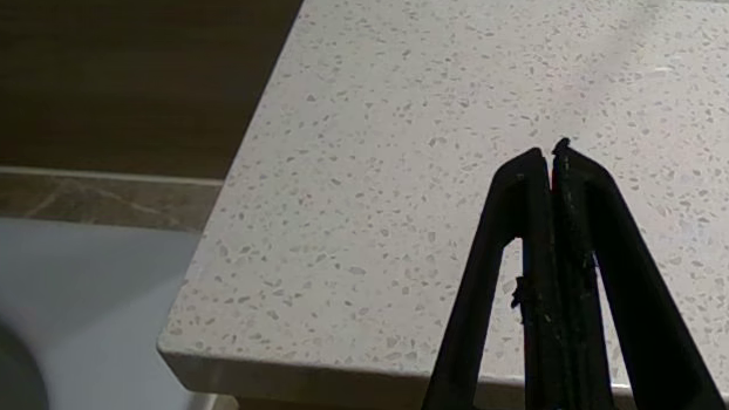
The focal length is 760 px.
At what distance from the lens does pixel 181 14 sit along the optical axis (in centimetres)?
59.1

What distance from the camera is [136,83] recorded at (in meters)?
0.661

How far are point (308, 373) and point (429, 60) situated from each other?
0.192 m

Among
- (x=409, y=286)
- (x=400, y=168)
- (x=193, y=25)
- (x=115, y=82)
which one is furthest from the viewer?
(x=115, y=82)

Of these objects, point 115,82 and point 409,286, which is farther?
point 115,82

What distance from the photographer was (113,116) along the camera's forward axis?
0.699m

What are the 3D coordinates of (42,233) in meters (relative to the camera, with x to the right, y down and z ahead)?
(-0.268, 0.025, 0.698)

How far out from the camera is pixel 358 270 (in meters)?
0.339

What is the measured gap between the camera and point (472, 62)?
1.370 feet

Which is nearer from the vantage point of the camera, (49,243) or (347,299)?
(347,299)

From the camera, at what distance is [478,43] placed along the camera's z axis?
42.8 centimetres

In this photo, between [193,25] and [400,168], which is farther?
[193,25]

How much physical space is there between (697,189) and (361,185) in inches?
6.30

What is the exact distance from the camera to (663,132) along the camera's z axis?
0.365 metres

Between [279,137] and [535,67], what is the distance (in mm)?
142

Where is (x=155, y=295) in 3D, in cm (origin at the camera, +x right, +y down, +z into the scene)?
(-16.1, 7.2, 63.3)

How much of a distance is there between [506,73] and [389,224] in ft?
0.387

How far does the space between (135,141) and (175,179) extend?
53mm

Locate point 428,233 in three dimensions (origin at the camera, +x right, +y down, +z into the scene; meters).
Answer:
(0.030, 0.013, 0.346)

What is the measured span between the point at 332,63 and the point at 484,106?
91mm

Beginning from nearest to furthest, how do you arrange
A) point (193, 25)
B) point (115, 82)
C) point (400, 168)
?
point (400, 168) → point (193, 25) → point (115, 82)

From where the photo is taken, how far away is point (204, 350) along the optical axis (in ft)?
1.069

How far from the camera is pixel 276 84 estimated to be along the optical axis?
42.5 centimetres
